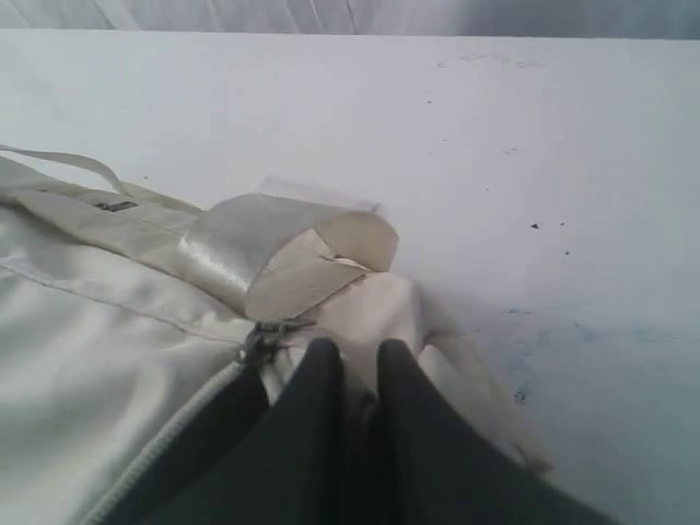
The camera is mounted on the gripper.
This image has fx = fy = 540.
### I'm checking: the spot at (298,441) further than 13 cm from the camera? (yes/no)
no

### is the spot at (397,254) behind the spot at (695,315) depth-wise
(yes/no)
yes

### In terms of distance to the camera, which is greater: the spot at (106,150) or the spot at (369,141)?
spot at (106,150)

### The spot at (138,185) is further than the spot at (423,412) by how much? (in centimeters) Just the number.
41.4

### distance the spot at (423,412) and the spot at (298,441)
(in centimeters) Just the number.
2.0

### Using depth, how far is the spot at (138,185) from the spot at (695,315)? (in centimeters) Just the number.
44.4

